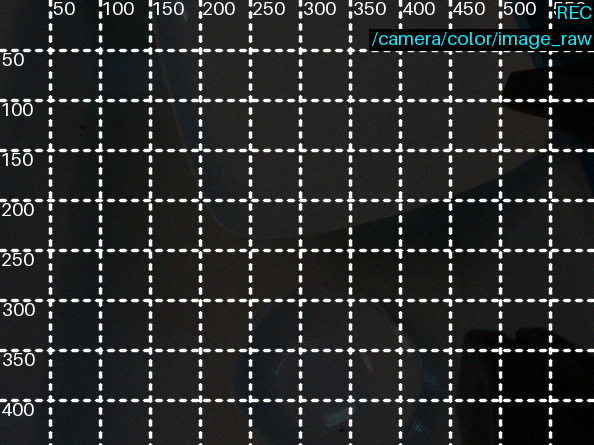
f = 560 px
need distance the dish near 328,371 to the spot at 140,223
About 7.8 inches.

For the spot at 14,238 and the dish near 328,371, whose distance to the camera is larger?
The more distant is the dish near 328,371.

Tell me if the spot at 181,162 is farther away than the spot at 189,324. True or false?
True

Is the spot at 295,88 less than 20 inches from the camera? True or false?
True

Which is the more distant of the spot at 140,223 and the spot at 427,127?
It would be the spot at 140,223.

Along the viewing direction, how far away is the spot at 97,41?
The camera is 21.0 inches from the spot at 97,41.

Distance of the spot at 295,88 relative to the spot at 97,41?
approx 10.6 inches

